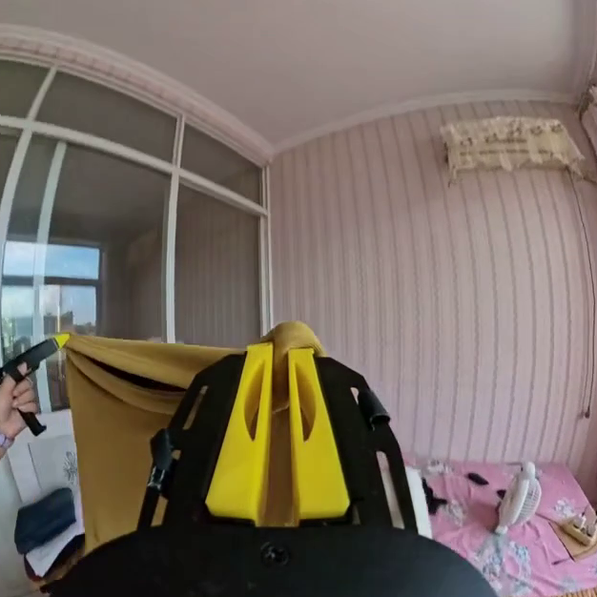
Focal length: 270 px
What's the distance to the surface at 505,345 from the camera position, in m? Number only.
1.47

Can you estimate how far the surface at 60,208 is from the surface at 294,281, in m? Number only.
1.80

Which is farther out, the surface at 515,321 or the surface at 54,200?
surface at 515,321

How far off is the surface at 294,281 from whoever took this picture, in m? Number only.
2.34

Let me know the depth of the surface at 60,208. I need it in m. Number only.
1.02

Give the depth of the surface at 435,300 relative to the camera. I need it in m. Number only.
1.77

